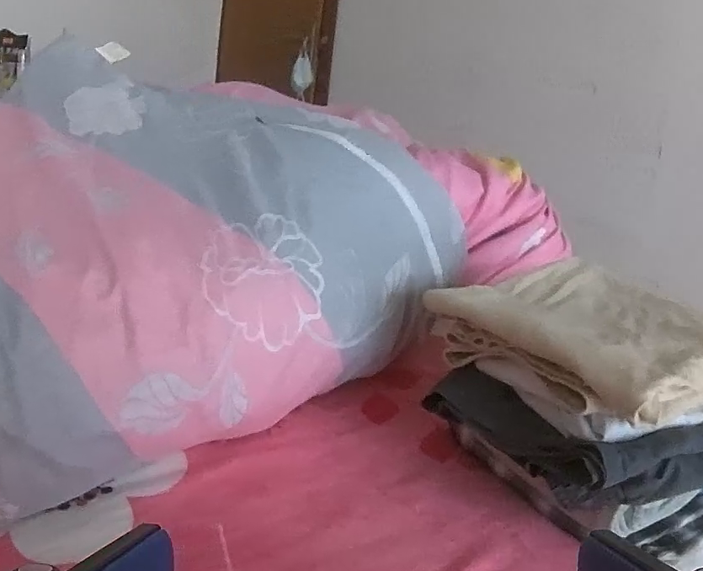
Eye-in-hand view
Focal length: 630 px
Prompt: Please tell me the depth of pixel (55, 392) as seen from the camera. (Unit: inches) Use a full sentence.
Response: In this image, the depth of pixel (55, 392) is roughly 16.2 in.

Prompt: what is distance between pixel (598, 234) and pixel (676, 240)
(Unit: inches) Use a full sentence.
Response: Measured in 3D, the distance from pixel (598, 234) to pixel (676, 240) is 9.5 in.

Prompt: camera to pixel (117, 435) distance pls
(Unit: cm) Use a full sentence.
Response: Pixel (117, 435) is at a depth of 44.1 cm.

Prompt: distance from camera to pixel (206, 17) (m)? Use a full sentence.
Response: Measured from the camera, pixel (206, 17) is 2.996 m away.

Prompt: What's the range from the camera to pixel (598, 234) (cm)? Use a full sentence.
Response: The estimated depth of pixel (598, 234) from the camera is 167.6 cm.

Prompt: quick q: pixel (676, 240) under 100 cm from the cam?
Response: No.

